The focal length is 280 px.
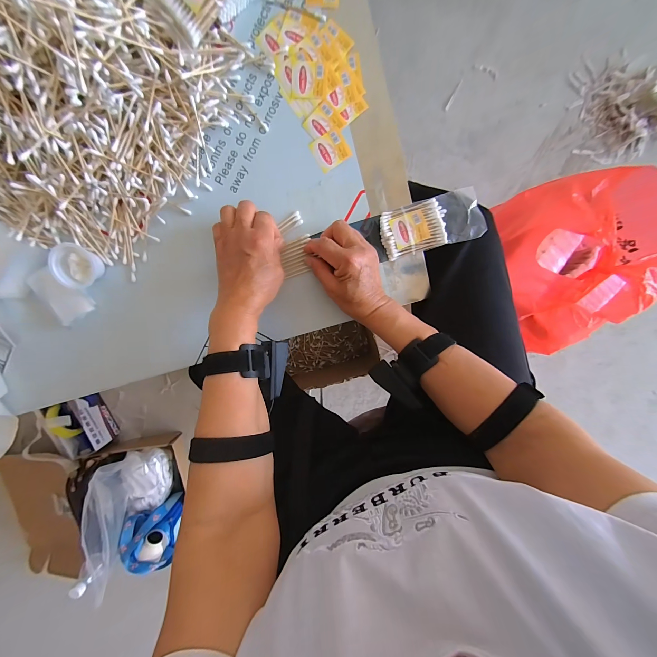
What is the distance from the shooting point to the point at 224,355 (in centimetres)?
27.6

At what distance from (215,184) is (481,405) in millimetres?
399

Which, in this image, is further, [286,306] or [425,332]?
[286,306]

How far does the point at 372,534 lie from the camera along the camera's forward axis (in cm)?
18.6

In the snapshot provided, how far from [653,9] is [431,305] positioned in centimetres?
113.9

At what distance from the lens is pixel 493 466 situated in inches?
10.93

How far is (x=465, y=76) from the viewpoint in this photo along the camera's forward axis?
748 mm

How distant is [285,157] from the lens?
35.1cm

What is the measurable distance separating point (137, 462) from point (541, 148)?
55.80 inches

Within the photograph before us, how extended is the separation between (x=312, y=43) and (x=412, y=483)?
1.578 feet

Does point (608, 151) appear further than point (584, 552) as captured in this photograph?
Yes

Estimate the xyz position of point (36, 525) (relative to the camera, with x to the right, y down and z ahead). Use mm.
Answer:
(-948, 641, 895)

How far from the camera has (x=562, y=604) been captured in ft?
0.416

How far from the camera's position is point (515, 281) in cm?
56.6

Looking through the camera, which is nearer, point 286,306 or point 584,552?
point 584,552

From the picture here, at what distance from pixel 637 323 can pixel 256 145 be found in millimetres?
1162

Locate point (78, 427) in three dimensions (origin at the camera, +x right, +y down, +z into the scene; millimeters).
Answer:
(-689, 274, 760)

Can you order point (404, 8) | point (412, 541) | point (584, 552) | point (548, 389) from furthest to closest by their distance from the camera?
point (548, 389) > point (404, 8) > point (412, 541) > point (584, 552)

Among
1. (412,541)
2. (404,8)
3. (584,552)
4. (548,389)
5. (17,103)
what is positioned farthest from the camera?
(548,389)

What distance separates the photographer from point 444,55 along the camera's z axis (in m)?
0.746

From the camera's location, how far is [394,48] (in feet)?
2.516

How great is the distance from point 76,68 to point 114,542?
0.879 meters

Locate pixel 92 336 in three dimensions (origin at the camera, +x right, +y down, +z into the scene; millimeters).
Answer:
(-317, 10, 371)
